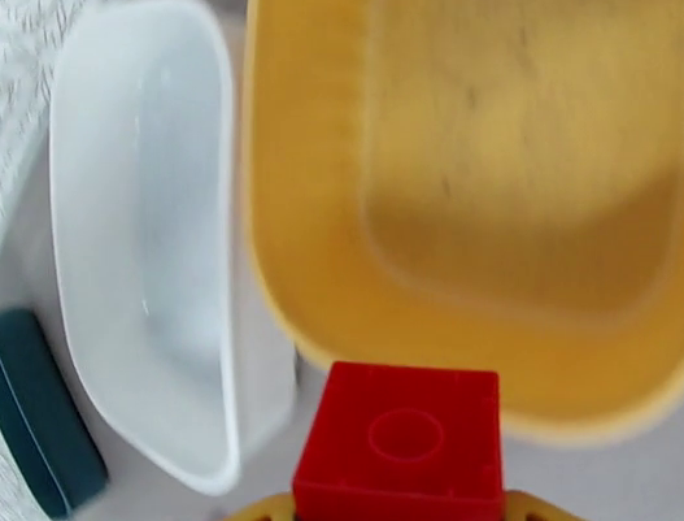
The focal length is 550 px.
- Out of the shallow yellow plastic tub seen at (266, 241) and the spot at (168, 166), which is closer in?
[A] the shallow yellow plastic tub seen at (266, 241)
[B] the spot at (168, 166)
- A
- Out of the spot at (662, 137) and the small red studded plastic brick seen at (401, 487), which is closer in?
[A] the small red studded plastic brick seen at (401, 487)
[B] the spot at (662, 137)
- A
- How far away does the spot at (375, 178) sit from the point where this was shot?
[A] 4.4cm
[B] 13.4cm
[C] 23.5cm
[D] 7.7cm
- C
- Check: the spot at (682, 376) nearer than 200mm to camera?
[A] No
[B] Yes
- B
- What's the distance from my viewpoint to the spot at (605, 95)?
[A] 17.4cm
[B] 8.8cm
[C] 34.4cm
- A
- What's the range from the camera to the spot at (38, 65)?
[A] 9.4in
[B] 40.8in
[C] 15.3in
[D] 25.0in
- C
